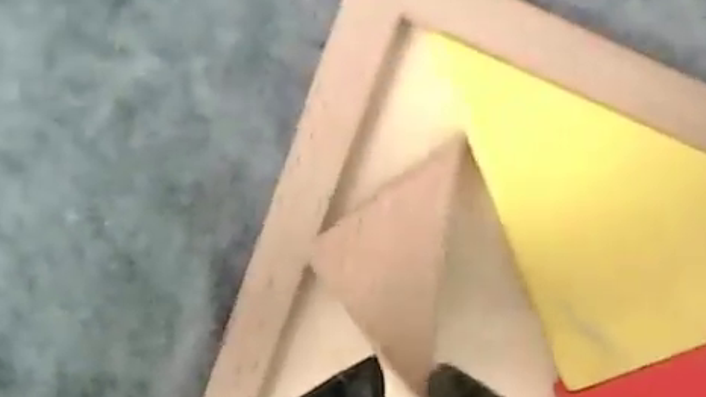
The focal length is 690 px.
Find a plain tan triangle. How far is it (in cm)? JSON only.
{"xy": [379, 258], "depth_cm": 12.2}
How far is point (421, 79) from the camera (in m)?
0.119
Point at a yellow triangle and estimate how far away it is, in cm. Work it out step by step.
Position in the image: (656, 249)
Edge pixels: (567, 385), (676, 142)
Apparent size = √((676 - 567)² + (385 - 142)²) = 266 px
Actual size ≈ 4.7 cm
Depth = focal length · actual size / apparent size = 690 · 4.7 / 266 = 12.2 cm
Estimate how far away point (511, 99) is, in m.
0.116
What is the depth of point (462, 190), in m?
0.125
